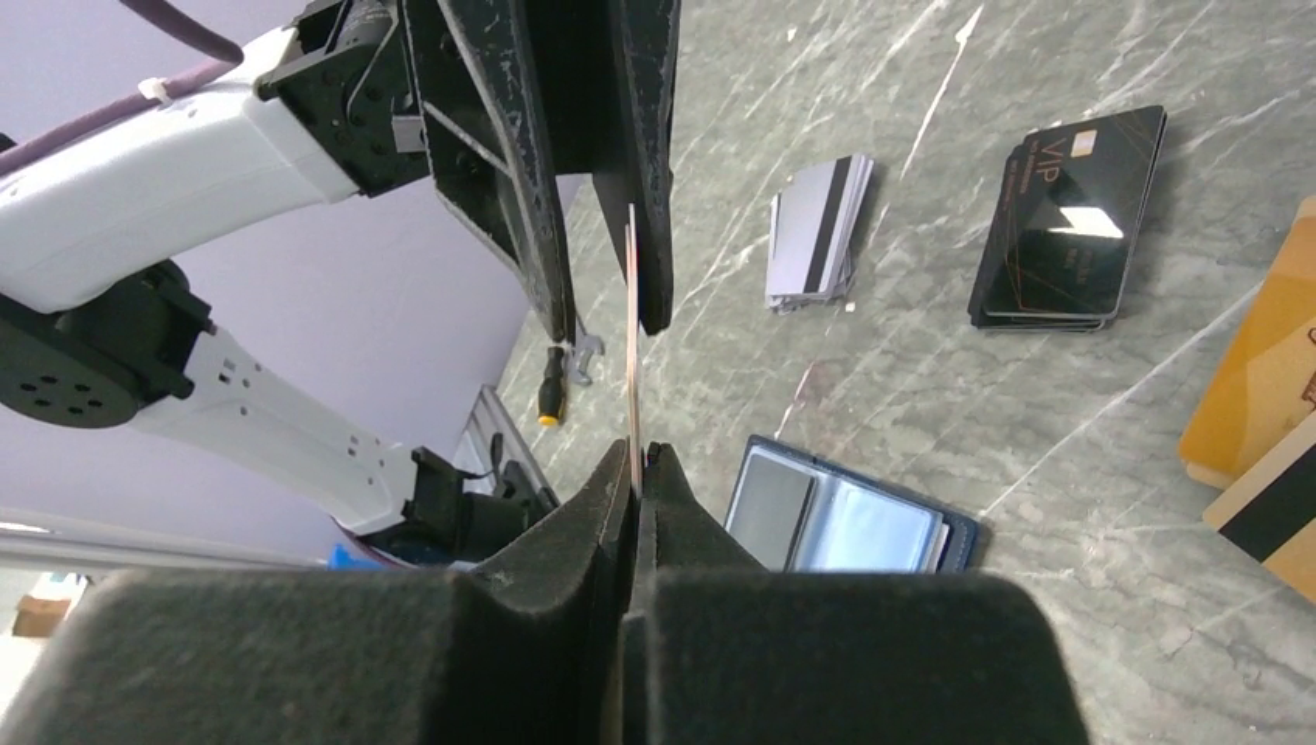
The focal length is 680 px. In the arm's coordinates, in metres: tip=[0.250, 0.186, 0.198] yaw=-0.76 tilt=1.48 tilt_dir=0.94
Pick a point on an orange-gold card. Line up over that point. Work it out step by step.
Orange-gold card: at (1259, 399)
Going straight down, the gripper lands at: (1074, 578)
Error right in the image ≈ 0.075 m
Error up in the image ≈ 0.038 m
Image right, in the arm's axes = (cos(yaw), sin(yaw)) = (cos(-0.76), sin(-0.76)) = (0.725, -0.689)
Image up, in the arm's axes = (-sin(yaw), cos(yaw)) = (0.689, 0.725)
Move = error right × image right + error up × image up = 0.075 × (0.725, -0.689) + 0.038 × (0.689, 0.725) = (0.081, -0.024) m
New position = tip + move = (0.250, 0.186) + (0.081, -0.024) = (0.331, 0.162) m
Length of the move = √(0.081² + (-0.024)²) = 0.084 m
Lined up before moving (within 0.02 m)? 0.084 ≥ 0.02, so no
